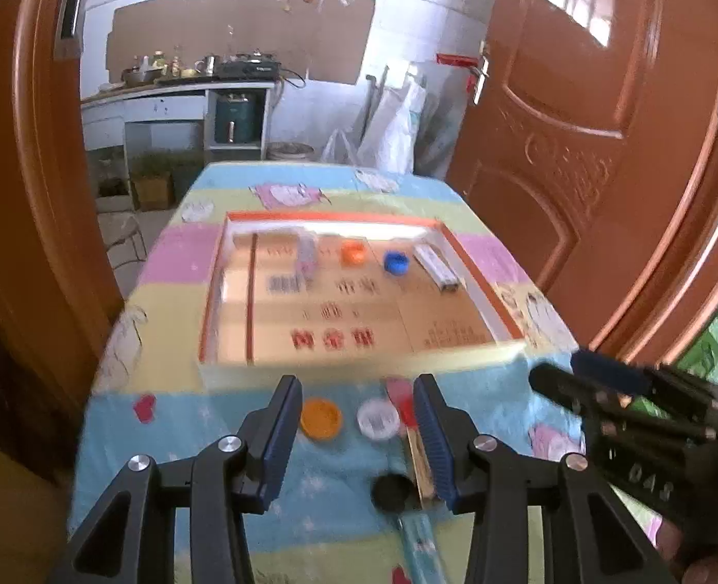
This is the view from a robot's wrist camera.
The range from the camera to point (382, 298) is 33.2 centimetres.
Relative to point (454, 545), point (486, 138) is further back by 72.3 centimetres.
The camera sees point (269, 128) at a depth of 166.5 centimetres.
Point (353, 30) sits 151.0 centimetres from the camera.
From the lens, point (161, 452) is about 17.1 centimetres away.
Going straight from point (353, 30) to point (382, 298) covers 205.5 centimetres.
